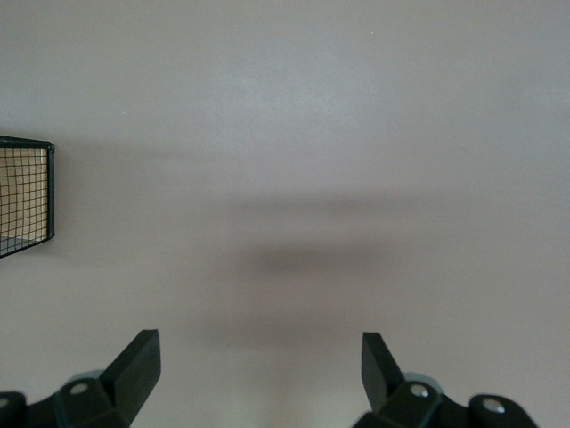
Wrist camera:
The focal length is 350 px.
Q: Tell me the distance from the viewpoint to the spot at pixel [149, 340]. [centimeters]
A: 13.9 cm
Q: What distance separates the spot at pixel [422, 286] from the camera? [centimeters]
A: 57.1 cm
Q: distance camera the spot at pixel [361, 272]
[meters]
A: 0.569 m
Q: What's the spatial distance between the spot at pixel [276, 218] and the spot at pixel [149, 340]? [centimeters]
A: 42.0 cm
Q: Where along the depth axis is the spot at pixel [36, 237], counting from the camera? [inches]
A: 21.7 in
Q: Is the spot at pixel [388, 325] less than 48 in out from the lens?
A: yes
